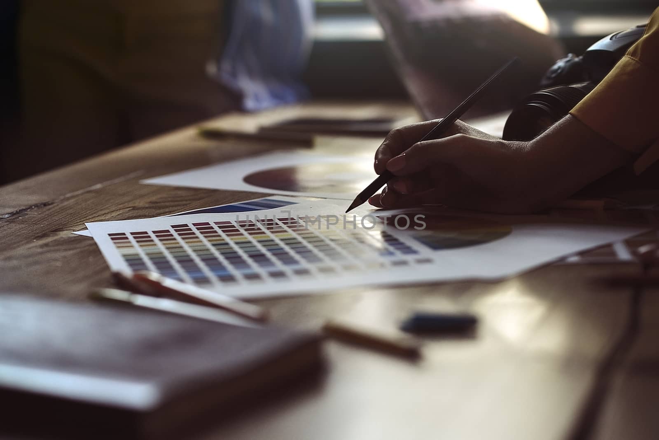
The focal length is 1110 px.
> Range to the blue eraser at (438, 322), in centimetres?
From the viewpoint of this photo, the blue eraser at (438, 322) is 55 cm away.
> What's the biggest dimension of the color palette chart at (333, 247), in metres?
At full length, the color palette chart at (333, 247) measures close to 0.33 m.
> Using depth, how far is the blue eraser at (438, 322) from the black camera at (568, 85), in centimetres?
The estimated distance from the black camera at (568, 85) to the blue eraser at (438, 322) is 34 cm.
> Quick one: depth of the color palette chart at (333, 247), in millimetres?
From the lens, the color palette chart at (333, 247) is about 664 mm away.
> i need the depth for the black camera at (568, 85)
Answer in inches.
Seen from the camera, the black camera at (568, 85) lies at a depth of 33 in.
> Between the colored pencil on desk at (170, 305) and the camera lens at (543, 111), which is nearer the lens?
Of the camera lens at (543, 111) and the colored pencil on desk at (170, 305), the shallower in depth is the colored pencil on desk.
